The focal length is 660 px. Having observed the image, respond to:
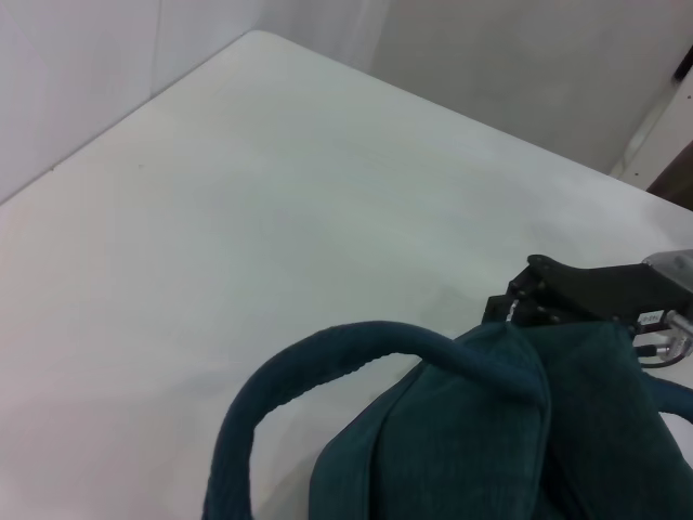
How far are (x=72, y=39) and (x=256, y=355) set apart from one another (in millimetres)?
248

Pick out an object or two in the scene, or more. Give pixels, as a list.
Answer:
- bag (487,432)

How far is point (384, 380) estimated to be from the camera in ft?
1.484

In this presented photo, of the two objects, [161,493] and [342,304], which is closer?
[161,493]

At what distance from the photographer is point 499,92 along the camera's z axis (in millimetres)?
1618

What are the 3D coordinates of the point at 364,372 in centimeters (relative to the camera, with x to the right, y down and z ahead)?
(1.7, 7.5, 45.3)

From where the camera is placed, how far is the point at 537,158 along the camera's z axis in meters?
0.765

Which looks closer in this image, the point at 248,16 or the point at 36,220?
the point at 36,220

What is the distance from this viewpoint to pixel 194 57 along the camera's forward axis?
0.655 metres

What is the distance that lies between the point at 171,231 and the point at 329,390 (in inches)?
6.86

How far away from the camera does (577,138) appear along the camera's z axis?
1.644 m

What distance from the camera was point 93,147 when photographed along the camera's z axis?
53.6 centimetres

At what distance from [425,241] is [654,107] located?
1.225m

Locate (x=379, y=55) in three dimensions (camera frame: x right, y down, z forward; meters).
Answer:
(0.099, -0.518, 1.652)

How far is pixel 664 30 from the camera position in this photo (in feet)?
4.745

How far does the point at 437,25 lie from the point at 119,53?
1.188m

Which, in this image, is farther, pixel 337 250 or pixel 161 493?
pixel 337 250

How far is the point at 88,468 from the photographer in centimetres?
35.0
